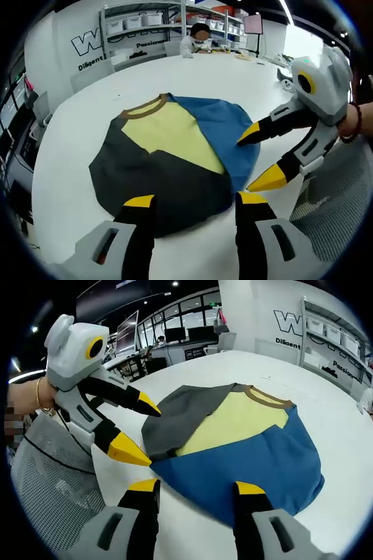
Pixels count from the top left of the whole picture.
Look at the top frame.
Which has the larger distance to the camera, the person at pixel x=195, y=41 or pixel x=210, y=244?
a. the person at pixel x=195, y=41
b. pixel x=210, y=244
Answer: a
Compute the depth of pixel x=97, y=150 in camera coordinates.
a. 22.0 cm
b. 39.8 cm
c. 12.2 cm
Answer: a
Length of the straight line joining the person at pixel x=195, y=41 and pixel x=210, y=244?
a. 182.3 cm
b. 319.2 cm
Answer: a
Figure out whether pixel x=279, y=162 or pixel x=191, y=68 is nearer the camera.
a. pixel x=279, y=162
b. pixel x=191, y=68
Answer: a
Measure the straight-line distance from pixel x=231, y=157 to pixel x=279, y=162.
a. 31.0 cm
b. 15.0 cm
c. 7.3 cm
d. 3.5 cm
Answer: c
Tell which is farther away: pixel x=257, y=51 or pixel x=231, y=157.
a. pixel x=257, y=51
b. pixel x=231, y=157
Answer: a
